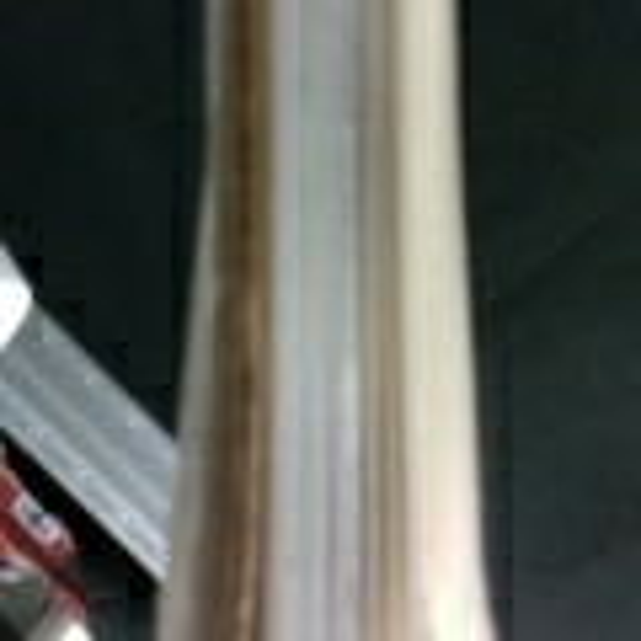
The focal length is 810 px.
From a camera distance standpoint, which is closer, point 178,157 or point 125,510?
point 125,510

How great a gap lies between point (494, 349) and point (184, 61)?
0.274 m

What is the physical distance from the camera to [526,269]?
1.653ft

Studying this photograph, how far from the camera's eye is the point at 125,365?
25.75 inches

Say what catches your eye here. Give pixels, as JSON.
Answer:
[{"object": "pale upright board", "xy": [328, 323]}]

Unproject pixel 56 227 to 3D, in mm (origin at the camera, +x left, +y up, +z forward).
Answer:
(221, 91, 621)

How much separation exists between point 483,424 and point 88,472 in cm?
27.7

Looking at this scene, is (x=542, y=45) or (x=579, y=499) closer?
(x=542, y=45)

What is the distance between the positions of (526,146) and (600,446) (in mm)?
209

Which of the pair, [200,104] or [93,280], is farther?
[93,280]

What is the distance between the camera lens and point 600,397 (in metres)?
0.529

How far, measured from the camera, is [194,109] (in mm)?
534

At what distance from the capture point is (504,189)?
0.485 meters

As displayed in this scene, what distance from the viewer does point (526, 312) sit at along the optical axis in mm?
517

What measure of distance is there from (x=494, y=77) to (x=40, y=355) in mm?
288

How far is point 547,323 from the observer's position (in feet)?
1.693

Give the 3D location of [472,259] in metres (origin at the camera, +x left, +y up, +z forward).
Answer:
(-0.080, 0.055, 0.512)

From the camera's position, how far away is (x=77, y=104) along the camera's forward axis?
1.850ft
